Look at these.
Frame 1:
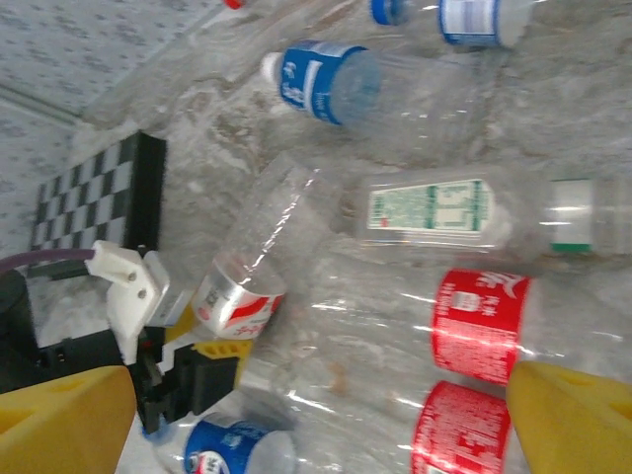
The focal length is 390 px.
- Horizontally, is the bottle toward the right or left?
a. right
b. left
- a. right
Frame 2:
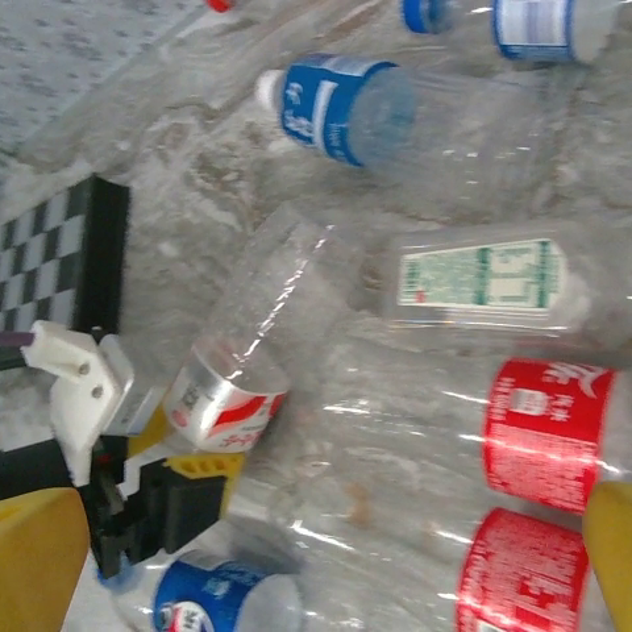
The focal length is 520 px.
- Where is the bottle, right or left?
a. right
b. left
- a. right
